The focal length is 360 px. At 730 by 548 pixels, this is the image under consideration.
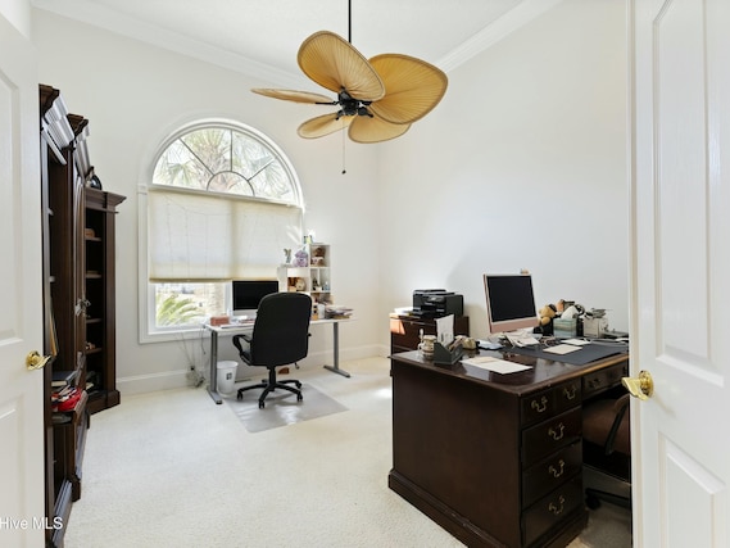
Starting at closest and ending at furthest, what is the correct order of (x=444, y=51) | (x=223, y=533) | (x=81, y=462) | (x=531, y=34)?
(x=223, y=533), (x=81, y=462), (x=531, y=34), (x=444, y=51)

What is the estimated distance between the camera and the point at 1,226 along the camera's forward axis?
1.05 meters

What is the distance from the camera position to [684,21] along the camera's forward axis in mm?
792

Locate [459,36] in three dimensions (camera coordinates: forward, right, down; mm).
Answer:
(3897, 1026, -2576)

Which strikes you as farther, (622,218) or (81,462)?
(622,218)

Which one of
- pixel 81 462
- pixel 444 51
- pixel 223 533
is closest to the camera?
pixel 223 533

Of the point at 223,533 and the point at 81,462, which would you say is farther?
the point at 81,462

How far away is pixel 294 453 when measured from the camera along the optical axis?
246cm

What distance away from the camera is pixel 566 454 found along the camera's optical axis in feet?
5.41

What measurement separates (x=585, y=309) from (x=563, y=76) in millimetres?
2088

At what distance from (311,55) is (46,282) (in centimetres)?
163

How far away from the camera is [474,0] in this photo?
3.35 m

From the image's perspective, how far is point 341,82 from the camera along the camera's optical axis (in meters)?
2.10

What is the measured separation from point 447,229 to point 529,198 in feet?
3.47

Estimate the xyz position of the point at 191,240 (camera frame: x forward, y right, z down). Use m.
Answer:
(3.94, -1.94, -0.37)

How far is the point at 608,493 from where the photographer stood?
1.84m

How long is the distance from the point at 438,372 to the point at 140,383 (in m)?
3.28

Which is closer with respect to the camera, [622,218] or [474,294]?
[622,218]

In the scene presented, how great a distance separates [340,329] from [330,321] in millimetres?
821

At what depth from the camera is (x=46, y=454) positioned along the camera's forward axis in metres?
1.39

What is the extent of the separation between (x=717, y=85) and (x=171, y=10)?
14.1 feet

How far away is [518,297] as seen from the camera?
244 cm

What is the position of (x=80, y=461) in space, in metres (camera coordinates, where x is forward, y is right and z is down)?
(2.18, -1.77, 1.16)
